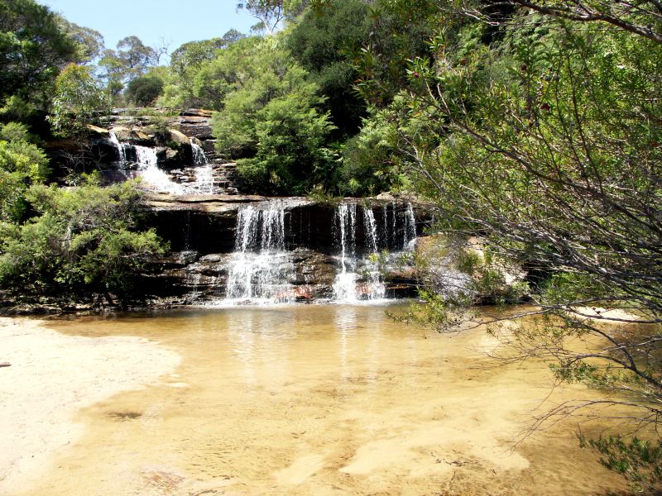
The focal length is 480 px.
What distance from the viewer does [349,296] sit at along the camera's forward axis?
48.8 feet

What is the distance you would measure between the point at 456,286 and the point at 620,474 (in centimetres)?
175

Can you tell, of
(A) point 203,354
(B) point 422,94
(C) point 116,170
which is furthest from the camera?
(C) point 116,170

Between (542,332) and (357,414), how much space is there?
2034 mm

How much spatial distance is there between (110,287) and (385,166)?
12038 millimetres

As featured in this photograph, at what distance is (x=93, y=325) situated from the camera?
10805 mm

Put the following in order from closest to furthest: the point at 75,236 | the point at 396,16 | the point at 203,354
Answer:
the point at 396,16, the point at 203,354, the point at 75,236

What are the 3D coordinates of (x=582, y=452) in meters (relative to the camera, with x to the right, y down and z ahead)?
(2.10, 1.71, 4.03)

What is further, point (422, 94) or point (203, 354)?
point (203, 354)

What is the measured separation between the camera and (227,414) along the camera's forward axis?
5082 mm

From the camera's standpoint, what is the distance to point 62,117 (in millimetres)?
19719

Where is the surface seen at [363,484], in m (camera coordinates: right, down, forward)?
(0.24, 1.77, 3.61)

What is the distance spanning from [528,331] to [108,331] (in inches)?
343

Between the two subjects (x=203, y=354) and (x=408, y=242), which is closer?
(x=203, y=354)

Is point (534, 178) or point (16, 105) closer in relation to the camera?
point (534, 178)

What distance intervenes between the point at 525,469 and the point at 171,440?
3.06 m

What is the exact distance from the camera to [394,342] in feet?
27.9

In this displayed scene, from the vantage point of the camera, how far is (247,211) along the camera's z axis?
16.3 meters

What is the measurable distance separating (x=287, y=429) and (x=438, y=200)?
2.61 meters

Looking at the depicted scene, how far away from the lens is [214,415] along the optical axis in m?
5.06

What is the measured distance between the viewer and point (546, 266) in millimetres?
3555

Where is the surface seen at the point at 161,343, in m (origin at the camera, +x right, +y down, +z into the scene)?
(-3.06, 1.73, 8.73)

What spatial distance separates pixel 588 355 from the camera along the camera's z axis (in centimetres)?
283
